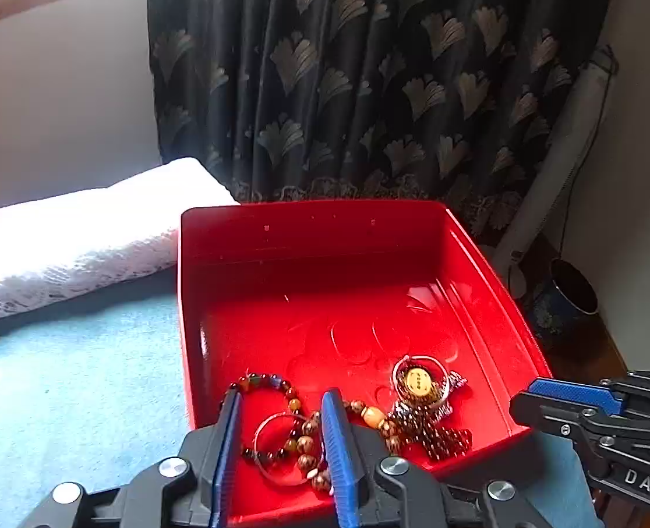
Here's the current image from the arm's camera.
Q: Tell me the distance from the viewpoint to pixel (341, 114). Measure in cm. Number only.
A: 82.1
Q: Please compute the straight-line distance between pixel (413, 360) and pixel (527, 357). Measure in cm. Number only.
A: 9.8
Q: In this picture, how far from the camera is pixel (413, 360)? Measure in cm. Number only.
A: 28.6
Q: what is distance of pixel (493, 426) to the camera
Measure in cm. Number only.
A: 25.5
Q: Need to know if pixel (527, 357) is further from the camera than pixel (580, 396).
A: Yes.
